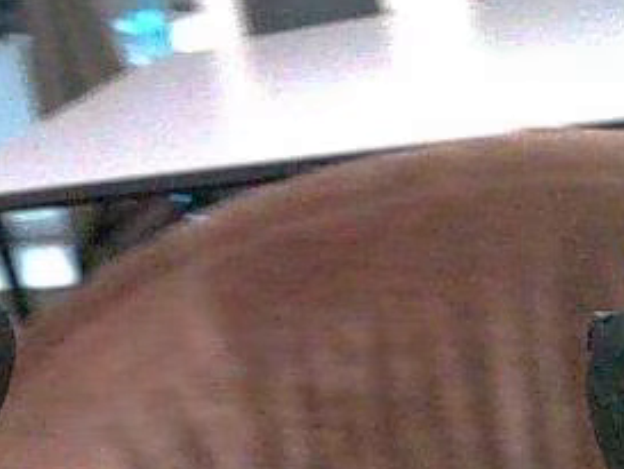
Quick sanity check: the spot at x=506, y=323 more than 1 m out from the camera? nope
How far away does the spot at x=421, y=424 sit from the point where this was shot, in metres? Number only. 0.623
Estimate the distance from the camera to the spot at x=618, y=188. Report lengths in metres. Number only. 0.613
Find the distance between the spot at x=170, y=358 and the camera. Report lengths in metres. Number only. 0.645
